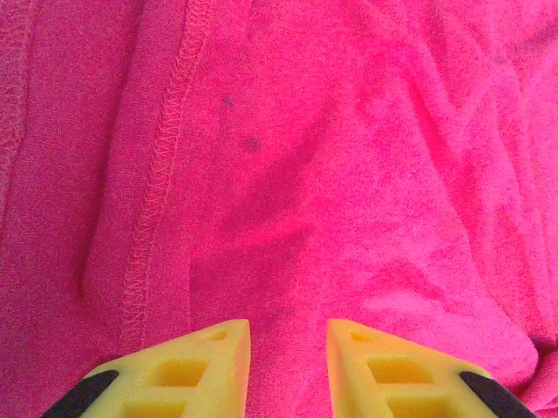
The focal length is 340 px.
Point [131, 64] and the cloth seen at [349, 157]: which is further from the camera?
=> the cloth seen at [349, 157]
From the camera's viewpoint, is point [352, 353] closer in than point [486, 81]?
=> yes
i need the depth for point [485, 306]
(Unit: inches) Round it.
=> 8 in
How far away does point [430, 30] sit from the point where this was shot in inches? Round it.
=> 6 in
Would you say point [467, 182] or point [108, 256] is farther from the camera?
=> point [467, 182]
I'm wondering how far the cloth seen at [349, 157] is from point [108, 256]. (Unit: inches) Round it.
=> 4 in
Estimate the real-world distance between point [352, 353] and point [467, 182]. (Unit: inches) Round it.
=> 6 in
